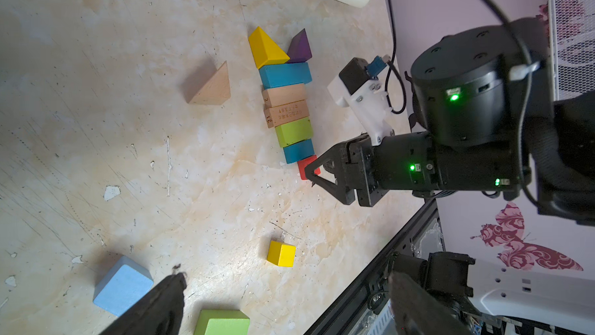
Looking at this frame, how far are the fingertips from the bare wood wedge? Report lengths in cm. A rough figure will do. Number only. 20
